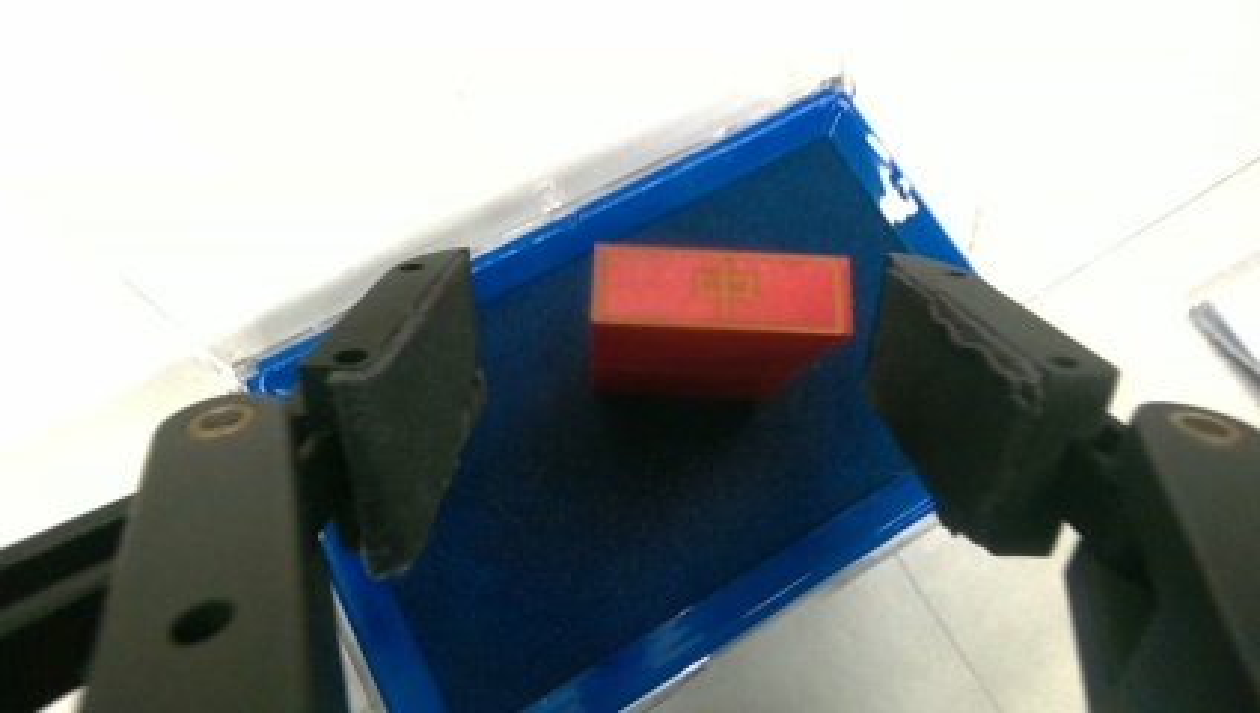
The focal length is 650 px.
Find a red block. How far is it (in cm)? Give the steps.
Location: (714, 319)
Edges: (591, 316), (852, 330)
Apparent size = sqrt((852 - 591)**2 + (330 - 316)**2) = 261 px
True size ~ 3.1 cm
Depth = focal length * true size / apparent size = 650 * 3.1 / 261 = 7.7 cm
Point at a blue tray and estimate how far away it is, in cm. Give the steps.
Location: (646, 518)
Edges: (350, 612), (942, 231)
Apparent size = sqrt((942 - 350)**2 + (612 - 231)**2) = 704 px
True size ~ 13.1 cm
Depth = focal length * true size / apparent size = 650 * 13.1 / 704 = 12.1 cm
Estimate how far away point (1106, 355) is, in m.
0.141
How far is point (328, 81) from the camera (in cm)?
15.1
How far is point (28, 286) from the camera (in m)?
0.135
